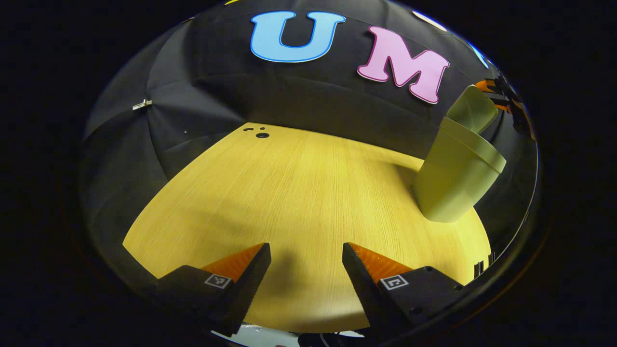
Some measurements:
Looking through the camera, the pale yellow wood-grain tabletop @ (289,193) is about 35.0 cm away.
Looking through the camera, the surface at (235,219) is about 26.3 cm away.
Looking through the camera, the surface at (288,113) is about 58.9 cm away.
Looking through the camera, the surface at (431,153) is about 34.7 cm away.
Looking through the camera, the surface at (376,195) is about 38.6 cm away.
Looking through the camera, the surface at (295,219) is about 29.1 cm away.
